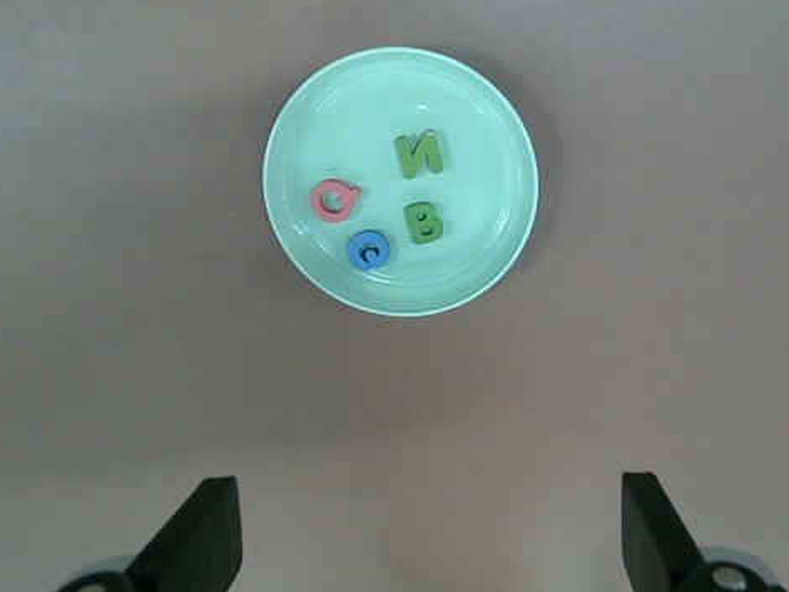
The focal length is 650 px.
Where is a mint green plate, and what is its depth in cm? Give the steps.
Position in the image: (472, 188)
Endpoints: (271, 138), (530, 225)
Span in pixels = √((530 - 271)² + (225 - 138)²) = 273 px
Actual span ≈ 19.5 cm
Distance from the camera = focal length × actual span / span in pixels = 650 × 19.5 / 273 = 46.4 cm
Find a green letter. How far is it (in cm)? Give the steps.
Position in the image: (427, 151)
Endpoints: (397, 158), (440, 150)
Span in pixels = √((440 - 397)² + (158 - 150)²) = 44 px
Actual span ≈ 3.2 cm
Distance from the camera = focal length × actual span / span in pixels = 650 × 3.2 / 44 = 47.3 cm
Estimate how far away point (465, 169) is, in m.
0.480
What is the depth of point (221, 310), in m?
0.524
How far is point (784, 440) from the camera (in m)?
0.558
